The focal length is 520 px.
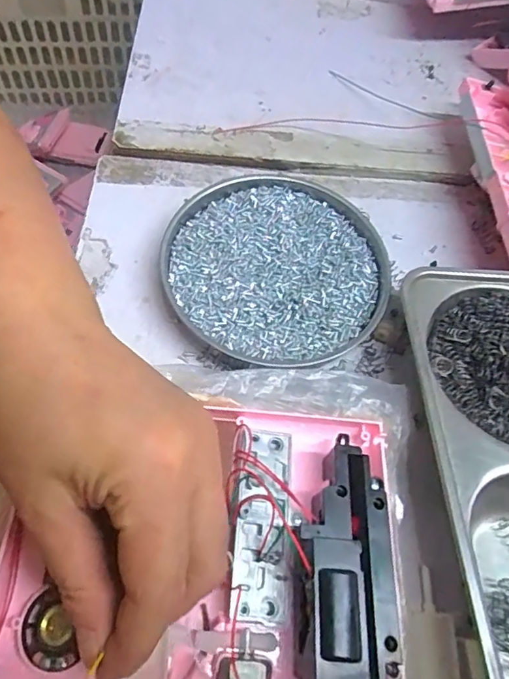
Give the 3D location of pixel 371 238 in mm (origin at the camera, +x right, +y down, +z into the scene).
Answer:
(75, -65, 330)

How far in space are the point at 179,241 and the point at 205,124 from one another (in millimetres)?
114

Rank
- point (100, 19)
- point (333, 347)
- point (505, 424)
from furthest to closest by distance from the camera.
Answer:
point (100, 19) > point (333, 347) > point (505, 424)

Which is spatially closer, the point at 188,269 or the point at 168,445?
the point at 168,445

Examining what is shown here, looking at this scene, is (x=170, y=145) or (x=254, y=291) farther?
(x=170, y=145)

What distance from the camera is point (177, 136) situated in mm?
370

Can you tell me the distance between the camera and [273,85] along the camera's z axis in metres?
0.404

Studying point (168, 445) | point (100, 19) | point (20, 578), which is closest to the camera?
point (168, 445)

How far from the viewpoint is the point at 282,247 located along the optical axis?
330 mm

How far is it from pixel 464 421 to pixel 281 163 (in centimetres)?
21.9

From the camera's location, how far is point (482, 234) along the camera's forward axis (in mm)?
362

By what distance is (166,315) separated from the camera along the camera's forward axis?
31.3 cm

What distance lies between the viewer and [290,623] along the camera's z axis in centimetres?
21.6

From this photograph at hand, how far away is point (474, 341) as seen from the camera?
11.36 inches

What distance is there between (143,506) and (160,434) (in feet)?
0.072

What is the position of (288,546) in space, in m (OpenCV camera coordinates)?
(0.014, 0.086, 0.226)

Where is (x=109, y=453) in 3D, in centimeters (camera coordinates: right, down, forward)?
(-4.5, 3.5, 16.1)

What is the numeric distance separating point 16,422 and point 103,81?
1308 millimetres

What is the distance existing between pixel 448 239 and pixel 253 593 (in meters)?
0.264

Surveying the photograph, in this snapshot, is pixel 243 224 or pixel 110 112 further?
pixel 110 112

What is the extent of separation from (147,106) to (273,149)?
0.105 metres

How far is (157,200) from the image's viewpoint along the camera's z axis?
352 millimetres

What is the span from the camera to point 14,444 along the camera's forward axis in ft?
0.559
